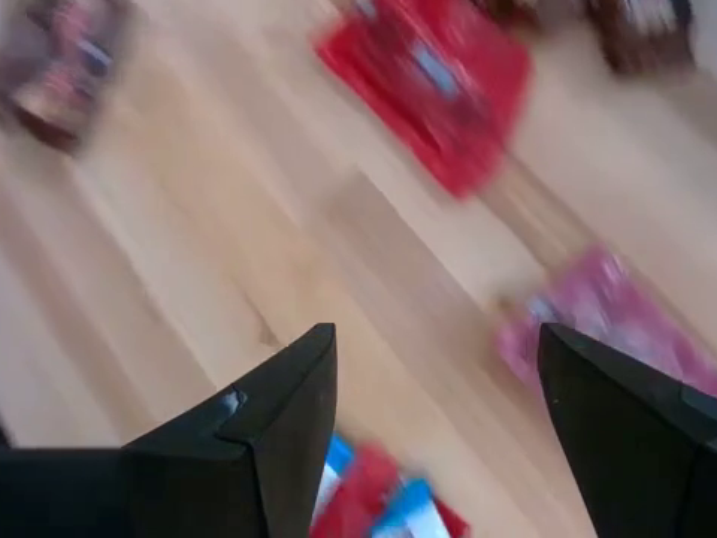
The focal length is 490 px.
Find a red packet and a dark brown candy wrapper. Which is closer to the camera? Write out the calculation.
Red packet: pixel (423, 57), depth: about 21.5 cm
Dark brown candy wrapper: pixel (57, 47), depth: about 27.2 cm
Compare the depths: 21.5 < 27.2
Answer: red packet
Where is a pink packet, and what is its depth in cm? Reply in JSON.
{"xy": [595, 301], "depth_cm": 19.9}
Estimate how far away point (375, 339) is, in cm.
22.8
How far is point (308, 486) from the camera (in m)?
0.08
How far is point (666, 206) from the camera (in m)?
0.19
